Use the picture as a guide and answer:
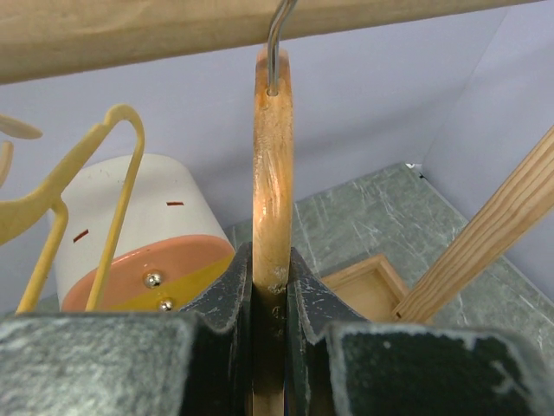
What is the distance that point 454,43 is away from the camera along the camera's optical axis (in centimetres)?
60.3

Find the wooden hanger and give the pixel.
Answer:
[273,174]

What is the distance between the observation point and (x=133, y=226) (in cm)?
39.7

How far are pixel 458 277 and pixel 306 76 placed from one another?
0.360 m

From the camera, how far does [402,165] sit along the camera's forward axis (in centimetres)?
86.3

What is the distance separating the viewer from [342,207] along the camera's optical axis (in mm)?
763

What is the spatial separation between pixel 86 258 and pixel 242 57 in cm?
31.7

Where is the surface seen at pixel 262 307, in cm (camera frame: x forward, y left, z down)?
(9.8, 0.4, 2.8)

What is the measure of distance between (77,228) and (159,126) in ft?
0.559

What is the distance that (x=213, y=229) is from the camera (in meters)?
0.447

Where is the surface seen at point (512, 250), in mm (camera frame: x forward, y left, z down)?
(732, -515, 87)

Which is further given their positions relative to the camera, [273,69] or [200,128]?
[200,128]

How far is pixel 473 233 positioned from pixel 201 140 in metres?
0.391

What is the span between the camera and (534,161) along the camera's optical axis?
30.5 centimetres

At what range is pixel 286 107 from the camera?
9.5 cm

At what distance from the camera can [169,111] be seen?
0.460 m

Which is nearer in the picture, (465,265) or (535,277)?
(465,265)

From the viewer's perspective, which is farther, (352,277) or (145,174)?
(352,277)
